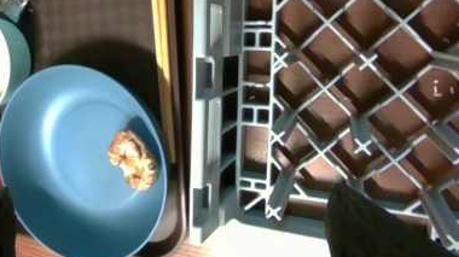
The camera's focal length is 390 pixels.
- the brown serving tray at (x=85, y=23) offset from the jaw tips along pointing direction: 33.5 cm
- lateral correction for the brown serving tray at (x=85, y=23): left
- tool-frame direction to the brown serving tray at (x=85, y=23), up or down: down
